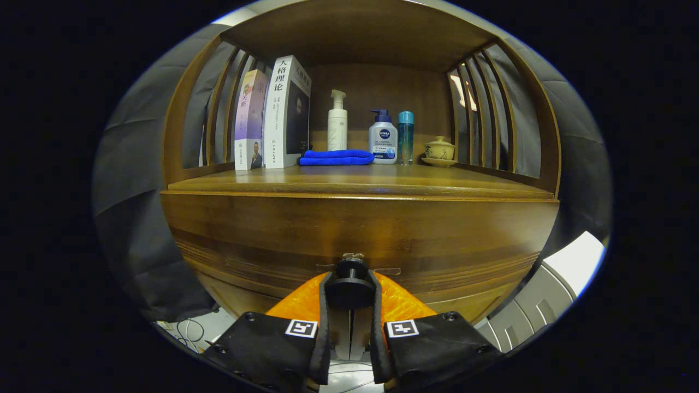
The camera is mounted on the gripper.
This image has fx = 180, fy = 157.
Query: How far into the scene is the drawer knob seen at 350,268, counting from the camera?
A. 67 millimeters
B. 138 millimeters
Result: B
Query: Is point 377,135 nearer to the camera than point 413,263, or the other way round?
A. point 413,263
B. point 377,135
Result: A
Query: What depth does the camera see point 473,211 at?
A. 133 millimeters
B. 609 millimeters
C. 1305 millimeters
D. 284 millimeters
Result: A
Query: Tell me the distance from the viewpoint to point 430,166.
A. 377 millimeters
B. 553 millimeters
Result: A
Query: Tell me the distance from the camera to point 278,207.
A. 918 millimeters
B. 141 millimeters
C. 263 millimeters
D. 492 millimeters
Result: B
Query: Quick check: how far is point 448,196 from the drawer knob seen at 350,268?
A. 150 millimeters
B. 106 millimeters
Result: B
